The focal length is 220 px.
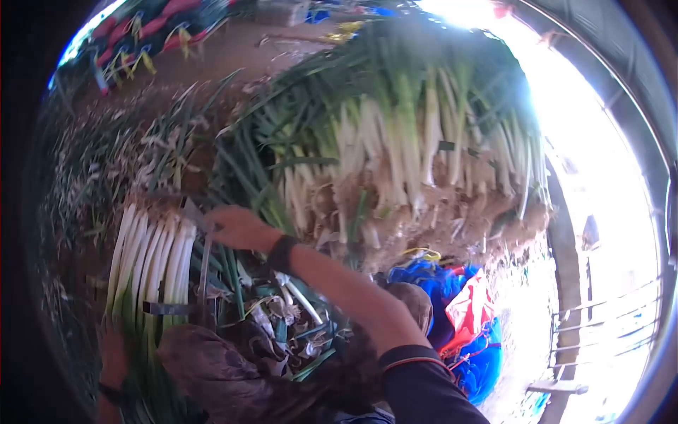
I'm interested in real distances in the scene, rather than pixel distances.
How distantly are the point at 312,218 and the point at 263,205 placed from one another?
194mm

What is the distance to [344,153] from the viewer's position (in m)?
0.69

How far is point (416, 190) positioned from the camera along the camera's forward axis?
0.59 meters

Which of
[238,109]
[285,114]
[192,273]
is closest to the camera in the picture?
[192,273]

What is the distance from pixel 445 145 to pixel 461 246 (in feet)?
1.30

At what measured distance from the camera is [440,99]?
0.61 meters

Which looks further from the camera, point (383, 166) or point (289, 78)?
point (289, 78)

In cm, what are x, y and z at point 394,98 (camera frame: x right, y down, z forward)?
(12.6, -36.3, 59.6)

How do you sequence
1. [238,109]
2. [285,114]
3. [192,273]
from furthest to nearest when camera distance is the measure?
[238,109] > [285,114] > [192,273]

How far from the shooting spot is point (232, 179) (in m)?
0.80

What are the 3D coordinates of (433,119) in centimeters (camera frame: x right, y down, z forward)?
(25.1, -30.1, 60.3)

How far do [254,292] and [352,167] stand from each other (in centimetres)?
57.5

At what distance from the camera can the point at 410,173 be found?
600 millimetres

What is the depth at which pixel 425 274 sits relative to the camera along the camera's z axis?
85.2cm

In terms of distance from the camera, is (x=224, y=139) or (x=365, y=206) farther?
(x=224, y=139)

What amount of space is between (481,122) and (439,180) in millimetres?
267

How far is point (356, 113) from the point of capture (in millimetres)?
689

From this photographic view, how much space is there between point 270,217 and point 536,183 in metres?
0.99

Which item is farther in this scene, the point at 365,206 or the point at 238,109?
the point at 238,109

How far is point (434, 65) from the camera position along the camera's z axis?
587 millimetres

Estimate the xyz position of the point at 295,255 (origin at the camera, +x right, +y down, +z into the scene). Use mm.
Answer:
(-95, 64, 337)

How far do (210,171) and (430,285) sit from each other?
1.09 meters

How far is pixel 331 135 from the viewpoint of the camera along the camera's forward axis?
0.72 meters
